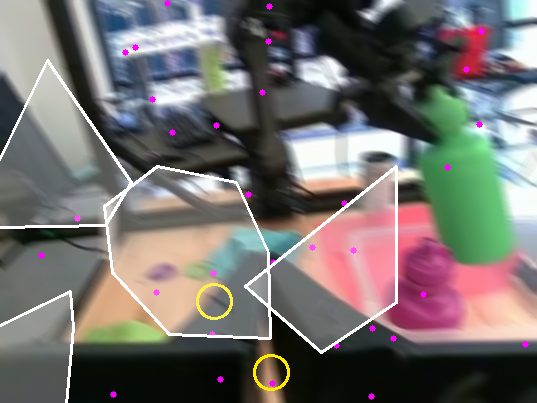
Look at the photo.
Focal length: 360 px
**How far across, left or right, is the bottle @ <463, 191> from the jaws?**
Right by 22.3 centimeters.

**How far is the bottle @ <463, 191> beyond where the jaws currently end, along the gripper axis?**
Roughly 24.8 centimeters.

